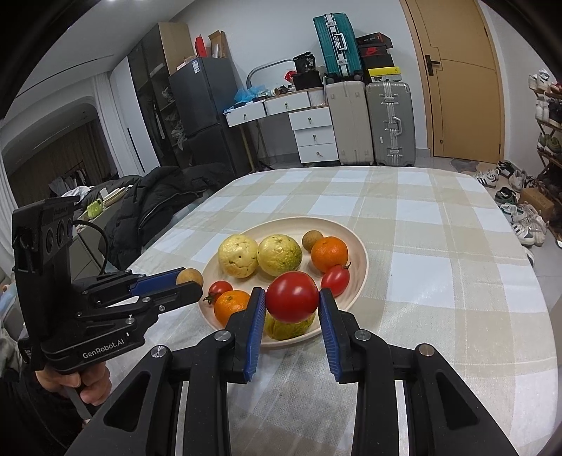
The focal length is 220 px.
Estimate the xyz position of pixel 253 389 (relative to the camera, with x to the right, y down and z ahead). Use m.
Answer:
(-0.033, 0.127, 0.152)

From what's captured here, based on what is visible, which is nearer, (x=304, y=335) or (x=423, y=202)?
(x=304, y=335)

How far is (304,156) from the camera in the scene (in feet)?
5.98

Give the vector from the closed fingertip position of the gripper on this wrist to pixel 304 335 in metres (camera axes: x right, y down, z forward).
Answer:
(0.009, 0.037, 0.029)

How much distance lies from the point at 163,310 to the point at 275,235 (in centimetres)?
14.6

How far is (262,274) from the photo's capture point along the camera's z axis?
0.27m

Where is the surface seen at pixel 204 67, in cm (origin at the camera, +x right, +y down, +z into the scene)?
(-82.5, -167.8, 143.1)

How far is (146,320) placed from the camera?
0.11 metres

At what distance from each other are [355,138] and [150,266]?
1668 mm

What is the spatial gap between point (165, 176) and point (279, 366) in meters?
0.87

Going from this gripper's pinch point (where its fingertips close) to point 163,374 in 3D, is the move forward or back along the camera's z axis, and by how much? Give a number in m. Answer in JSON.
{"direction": "back", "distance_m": 0.076}

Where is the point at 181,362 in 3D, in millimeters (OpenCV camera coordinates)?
(-42, 46, 65)

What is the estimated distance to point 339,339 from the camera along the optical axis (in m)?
0.08

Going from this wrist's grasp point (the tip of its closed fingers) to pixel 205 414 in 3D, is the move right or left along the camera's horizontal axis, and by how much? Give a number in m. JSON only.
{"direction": "left", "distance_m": 0.024}

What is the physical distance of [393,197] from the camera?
35.8 cm

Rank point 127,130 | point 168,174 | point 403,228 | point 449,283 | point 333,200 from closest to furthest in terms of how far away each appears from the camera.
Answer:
point 449,283 → point 403,228 → point 333,200 → point 168,174 → point 127,130

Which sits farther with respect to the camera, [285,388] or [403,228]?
[403,228]

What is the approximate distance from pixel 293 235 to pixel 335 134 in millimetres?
1577

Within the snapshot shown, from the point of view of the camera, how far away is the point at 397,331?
0.546 feet

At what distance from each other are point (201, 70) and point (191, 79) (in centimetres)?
17.0

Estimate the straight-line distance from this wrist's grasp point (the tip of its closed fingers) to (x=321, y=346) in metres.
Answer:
0.08

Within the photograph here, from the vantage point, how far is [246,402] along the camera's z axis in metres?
0.14

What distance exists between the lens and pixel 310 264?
0.864ft

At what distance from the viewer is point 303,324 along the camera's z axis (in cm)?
16.6

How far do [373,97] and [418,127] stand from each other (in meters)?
0.72

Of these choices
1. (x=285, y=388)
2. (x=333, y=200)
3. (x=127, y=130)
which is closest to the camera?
(x=285, y=388)

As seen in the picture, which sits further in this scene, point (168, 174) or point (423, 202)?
point (168, 174)
